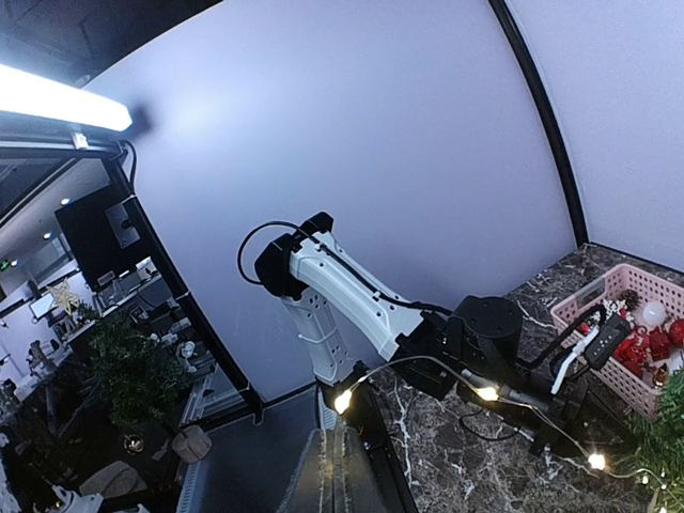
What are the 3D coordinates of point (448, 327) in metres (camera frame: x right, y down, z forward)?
(0.113, 0.069, 0.340)

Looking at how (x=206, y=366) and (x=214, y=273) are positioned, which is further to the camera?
(x=206, y=366)

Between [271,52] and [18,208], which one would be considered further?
[18,208]

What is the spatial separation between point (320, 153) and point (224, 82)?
0.866ft

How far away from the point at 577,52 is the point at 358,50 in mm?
504

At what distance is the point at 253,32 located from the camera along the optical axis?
0.690 m

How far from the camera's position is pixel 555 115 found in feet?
2.602

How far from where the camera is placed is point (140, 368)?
69.8 cm

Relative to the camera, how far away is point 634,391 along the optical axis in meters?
0.373

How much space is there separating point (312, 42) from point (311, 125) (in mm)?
195

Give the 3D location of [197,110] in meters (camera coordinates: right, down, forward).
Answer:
(-0.293, -0.317, 0.715)

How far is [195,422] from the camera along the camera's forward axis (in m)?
0.944

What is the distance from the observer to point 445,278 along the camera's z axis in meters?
0.879

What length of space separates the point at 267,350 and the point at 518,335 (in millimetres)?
675

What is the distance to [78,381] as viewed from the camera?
3.069 metres

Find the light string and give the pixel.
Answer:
[343,401]

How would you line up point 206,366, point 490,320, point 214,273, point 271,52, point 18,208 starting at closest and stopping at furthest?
1. point 490,320
2. point 271,52
3. point 214,273
4. point 206,366
5. point 18,208

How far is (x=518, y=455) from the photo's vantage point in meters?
0.447
